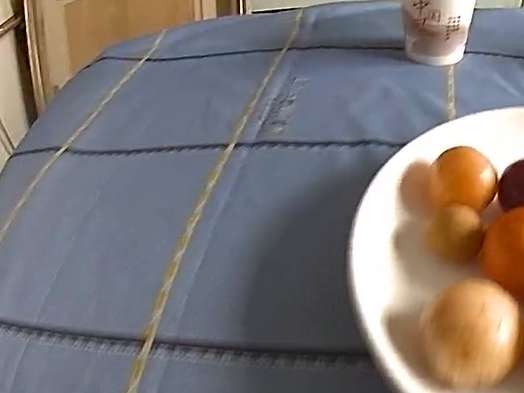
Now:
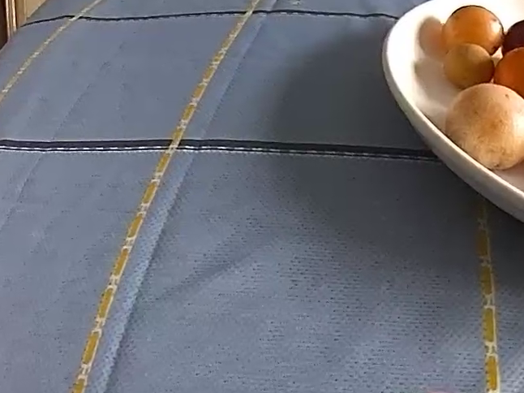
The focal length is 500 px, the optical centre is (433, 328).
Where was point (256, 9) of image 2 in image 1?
[238, 141]
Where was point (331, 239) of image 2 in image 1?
out of view
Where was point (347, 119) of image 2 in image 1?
[322, 310]
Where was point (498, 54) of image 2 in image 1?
[491, 210]
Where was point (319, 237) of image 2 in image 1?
out of view
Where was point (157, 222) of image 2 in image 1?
out of view
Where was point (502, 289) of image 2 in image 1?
out of view
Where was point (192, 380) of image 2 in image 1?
out of view
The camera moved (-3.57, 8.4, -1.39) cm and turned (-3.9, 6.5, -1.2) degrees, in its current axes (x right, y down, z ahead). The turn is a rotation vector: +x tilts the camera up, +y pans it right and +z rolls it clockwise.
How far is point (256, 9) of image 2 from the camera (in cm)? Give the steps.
Match in image 1: (238, 141)
Lens distortion: too large to triangulate
Depth by eye ≈ 30.5 cm
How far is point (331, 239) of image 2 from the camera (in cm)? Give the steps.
Match in image 1: out of view, so can't triangulate
Depth by eye ≈ 20.5 cm
